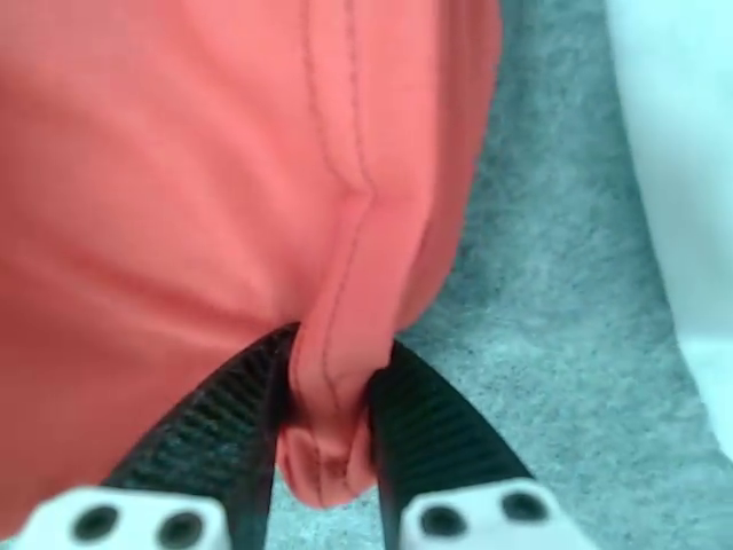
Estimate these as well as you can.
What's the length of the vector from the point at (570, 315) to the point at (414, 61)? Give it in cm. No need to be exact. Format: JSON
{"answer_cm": 6}

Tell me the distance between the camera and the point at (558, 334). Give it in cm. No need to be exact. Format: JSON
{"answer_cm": 11}

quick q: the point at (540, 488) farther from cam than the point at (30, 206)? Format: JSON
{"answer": false}

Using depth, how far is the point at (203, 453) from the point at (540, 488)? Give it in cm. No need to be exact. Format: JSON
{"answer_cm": 5}

